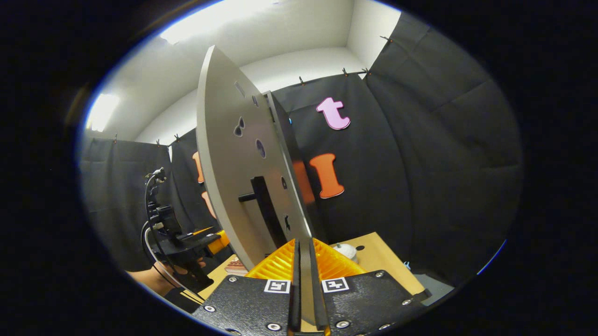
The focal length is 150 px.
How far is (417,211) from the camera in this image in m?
0.722

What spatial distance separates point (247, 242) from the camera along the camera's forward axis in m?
0.142

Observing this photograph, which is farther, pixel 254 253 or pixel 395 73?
pixel 395 73

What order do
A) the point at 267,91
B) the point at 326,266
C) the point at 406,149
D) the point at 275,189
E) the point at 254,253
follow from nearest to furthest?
1. the point at 326,266
2. the point at 254,253
3. the point at 275,189
4. the point at 267,91
5. the point at 406,149

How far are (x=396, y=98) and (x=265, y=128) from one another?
85.5 cm

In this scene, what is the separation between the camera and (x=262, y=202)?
0.531 ft

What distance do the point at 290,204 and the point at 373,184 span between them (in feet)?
2.149

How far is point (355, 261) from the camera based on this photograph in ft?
1.670

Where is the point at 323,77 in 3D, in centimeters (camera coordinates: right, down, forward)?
(17.2, -78.2, 87.5)

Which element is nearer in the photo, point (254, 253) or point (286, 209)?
point (254, 253)

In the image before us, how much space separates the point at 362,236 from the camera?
0.790 m

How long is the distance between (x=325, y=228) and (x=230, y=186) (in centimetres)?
84.1

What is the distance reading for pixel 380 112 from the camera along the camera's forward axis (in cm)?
81.9

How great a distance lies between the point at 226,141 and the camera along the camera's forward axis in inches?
6.72

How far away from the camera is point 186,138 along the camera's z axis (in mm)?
912

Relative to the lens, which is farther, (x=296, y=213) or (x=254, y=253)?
(x=296, y=213)

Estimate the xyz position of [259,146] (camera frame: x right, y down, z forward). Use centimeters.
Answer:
(-8.2, -5.8, 29.0)

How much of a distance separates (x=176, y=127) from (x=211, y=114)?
1.638 metres

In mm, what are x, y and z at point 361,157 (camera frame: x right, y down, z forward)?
(364, -91, 833)

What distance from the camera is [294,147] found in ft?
1.991

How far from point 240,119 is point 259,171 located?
111mm

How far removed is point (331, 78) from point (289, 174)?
3.007 ft

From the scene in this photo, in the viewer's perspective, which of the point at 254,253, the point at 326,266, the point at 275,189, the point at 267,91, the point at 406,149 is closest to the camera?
the point at 326,266
